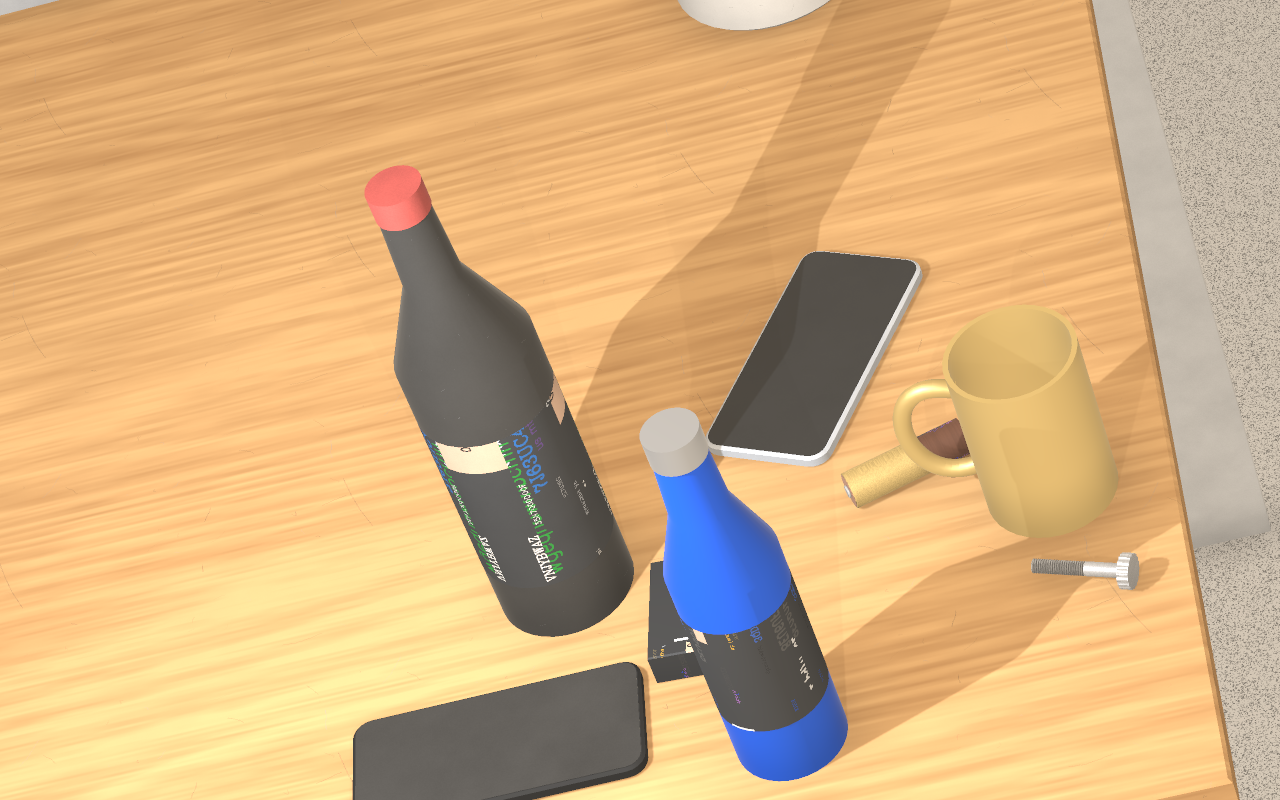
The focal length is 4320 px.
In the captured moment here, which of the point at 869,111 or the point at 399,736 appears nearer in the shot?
the point at 399,736

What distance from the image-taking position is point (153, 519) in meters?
2.495

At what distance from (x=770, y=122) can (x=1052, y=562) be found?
17.38 inches

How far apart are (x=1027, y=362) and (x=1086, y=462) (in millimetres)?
67

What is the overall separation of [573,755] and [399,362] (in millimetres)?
226

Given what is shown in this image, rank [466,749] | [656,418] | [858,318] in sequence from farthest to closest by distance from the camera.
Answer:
[858,318], [466,749], [656,418]

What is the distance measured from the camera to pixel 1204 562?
3278 millimetres

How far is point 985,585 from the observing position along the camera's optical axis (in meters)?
2.272

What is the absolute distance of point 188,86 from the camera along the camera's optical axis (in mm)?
2780

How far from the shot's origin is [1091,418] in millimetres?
2252

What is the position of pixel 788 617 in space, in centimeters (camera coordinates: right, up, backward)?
(7.4, -10.8, -215.0)

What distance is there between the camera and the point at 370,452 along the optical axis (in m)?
2.482

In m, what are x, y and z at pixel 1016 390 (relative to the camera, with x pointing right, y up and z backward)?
(0.201, 0.005, -2.302)

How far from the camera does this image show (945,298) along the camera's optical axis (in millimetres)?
2436

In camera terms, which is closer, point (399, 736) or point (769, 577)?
point (769, 577)

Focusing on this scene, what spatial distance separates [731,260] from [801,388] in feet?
0.440

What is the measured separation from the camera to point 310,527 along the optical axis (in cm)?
245.2
